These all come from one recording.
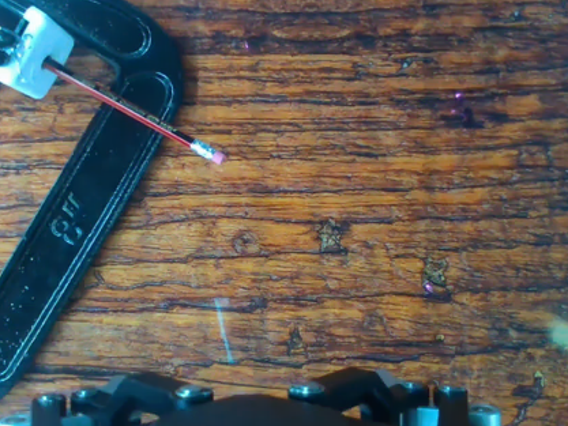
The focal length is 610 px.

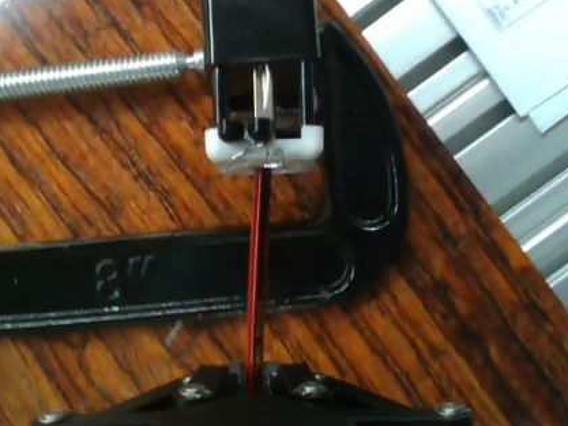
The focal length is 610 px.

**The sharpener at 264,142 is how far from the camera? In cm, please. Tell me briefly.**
Roughly 22.1 centimeters from the viewpoint.

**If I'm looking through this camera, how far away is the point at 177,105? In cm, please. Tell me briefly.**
Looks like 30.9 centimeters.

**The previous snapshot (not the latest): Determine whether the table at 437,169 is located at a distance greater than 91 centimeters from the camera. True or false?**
False

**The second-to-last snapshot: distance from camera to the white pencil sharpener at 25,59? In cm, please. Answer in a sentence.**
It's about 32.8 centimeters away.

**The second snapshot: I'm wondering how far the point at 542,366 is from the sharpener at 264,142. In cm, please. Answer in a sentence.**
I get 19.3 centimeters.

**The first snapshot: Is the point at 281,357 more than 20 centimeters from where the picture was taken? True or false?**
True

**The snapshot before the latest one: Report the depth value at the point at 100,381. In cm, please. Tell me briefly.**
Around 41.5 centimeters.

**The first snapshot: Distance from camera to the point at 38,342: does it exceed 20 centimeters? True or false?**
True

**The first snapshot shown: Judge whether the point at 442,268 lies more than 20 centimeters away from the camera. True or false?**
True

